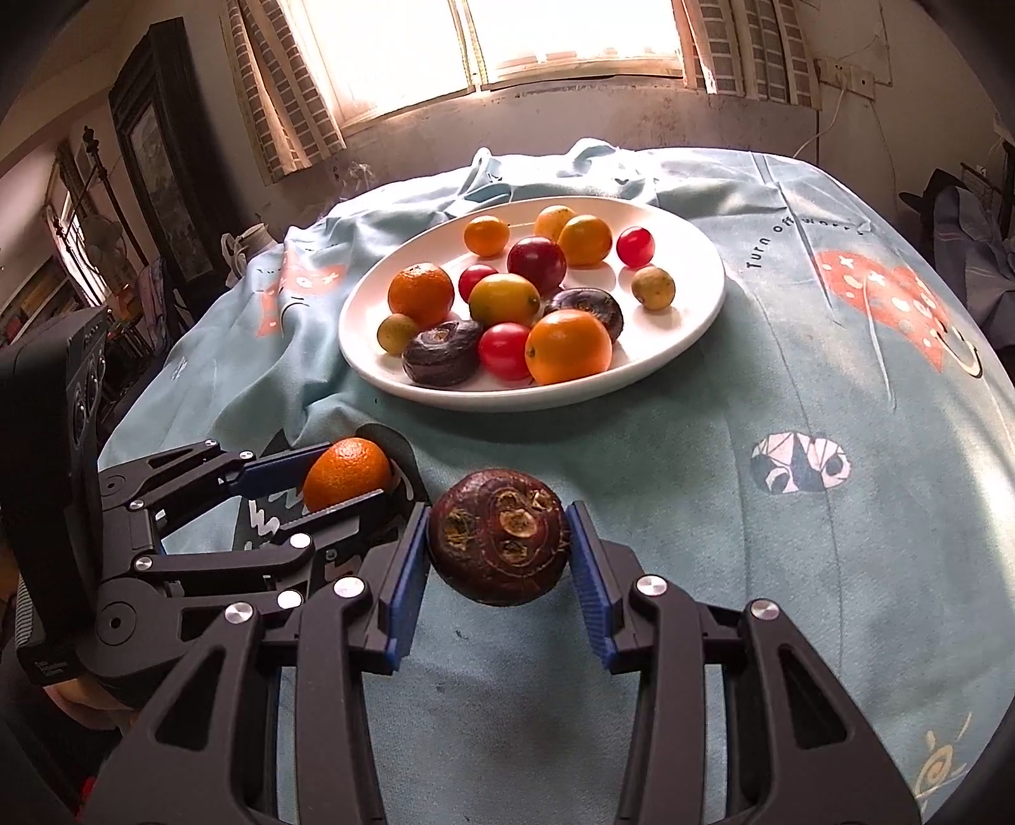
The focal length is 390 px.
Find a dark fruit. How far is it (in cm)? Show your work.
Location: (442, 356)
Opposite edges: (403, 354), (478, 354)
Span in pixels = 478 - 403 = 75 px
Real span ≈ 4.0 cm
Depth = focal length · real span / span in pixels = 390 · 4.0 / 75 = 20.8 cm
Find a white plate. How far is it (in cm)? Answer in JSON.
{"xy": [646, 327], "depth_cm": 21.1}
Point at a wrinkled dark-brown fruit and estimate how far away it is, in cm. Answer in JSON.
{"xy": [498, 528], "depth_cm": 10.4}
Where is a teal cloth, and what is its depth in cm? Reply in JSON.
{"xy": [816, 459], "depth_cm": 12.9}
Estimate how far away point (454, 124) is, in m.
0.877
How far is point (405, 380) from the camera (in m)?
0.214
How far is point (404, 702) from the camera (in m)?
0.116
